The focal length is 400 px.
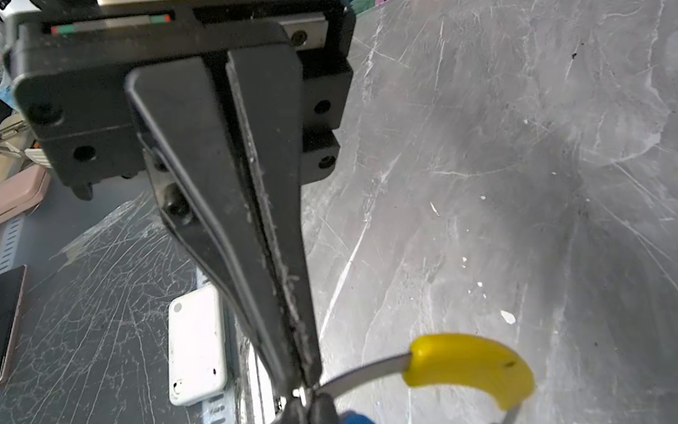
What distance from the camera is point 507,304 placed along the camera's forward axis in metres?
0.391

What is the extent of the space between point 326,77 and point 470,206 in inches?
13.47

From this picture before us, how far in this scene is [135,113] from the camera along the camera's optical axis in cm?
9.5

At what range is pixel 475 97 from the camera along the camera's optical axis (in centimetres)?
50.6

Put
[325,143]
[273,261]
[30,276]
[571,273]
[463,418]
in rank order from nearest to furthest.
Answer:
[273,261] → [325,143] → [463,418] → [571,273] → [30,276]

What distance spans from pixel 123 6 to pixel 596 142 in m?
0.467

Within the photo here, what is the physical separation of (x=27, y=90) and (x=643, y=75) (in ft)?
1.827

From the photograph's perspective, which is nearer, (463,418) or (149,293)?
(463,418)

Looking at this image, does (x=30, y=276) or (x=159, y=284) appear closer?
(x=159, y=284)

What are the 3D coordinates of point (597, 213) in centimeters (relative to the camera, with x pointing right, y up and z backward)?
(24.5, 0.1, -40.4)

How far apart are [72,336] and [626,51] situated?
75.5cm

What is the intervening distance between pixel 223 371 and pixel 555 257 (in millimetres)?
339

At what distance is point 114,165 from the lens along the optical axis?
122mm

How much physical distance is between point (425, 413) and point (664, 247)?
24.9 cm

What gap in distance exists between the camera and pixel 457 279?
414 mm

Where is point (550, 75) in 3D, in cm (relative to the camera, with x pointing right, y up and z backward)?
(24.9, 15.4, -48.9)

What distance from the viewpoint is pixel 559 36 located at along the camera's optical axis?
51.0 centimetres

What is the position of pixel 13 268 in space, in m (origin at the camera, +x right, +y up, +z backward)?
(-0.524, -0.084, -0.605)

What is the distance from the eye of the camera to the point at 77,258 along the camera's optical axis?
571mm

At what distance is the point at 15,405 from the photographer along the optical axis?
489 millimetres

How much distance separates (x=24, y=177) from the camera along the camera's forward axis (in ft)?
2.145

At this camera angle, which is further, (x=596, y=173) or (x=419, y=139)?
(x=419, y=139)

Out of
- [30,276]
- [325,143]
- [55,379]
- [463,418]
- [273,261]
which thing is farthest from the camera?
[30,276]
